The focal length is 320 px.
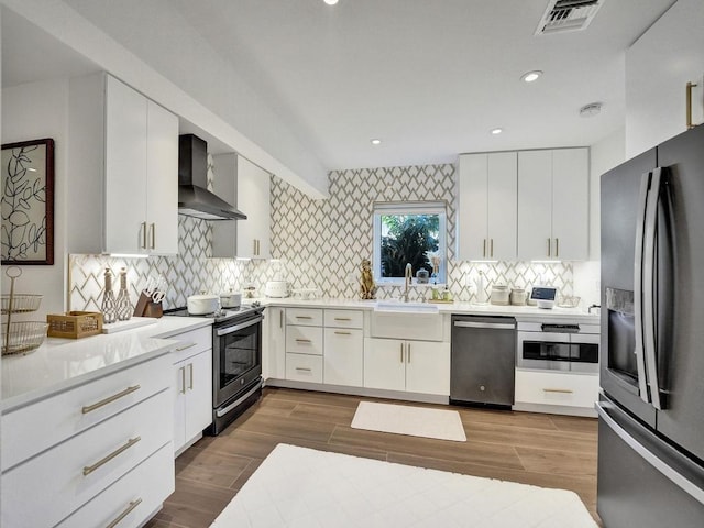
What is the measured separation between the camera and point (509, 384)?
9.84 feet

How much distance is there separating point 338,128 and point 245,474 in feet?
8.92

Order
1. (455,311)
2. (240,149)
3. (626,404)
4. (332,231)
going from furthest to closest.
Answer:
(332,231), (455,311), (240,149), (626,404)

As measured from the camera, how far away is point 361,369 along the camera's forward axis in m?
3.31

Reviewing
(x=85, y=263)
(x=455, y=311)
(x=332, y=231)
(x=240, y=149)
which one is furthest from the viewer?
(x=332, y=231)

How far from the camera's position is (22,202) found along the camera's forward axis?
1.87 metres

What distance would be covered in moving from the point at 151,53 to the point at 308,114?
130cm

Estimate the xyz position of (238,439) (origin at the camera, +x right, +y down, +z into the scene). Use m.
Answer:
(-0.87, 1.33, 2.46)

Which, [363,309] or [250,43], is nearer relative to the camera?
[250,43]

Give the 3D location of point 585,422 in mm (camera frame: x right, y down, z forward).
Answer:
(2037, 1385, 2820)

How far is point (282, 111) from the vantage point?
2.61m

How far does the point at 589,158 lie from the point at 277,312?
3563 mm

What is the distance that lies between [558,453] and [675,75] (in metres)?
2.39

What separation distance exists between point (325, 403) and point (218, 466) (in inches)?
47.4

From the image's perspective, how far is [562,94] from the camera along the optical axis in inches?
89.6

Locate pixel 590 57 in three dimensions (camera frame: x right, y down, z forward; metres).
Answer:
(1.37, -1.19, 1.87)

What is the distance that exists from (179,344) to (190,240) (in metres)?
1.32

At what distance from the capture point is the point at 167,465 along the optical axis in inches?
66.0

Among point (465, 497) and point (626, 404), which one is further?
point (465, 497)

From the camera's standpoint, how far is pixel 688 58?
4.62ft

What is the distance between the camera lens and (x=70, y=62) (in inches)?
63.7

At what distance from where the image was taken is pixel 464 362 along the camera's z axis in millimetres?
3084

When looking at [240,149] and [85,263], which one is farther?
[240,149]
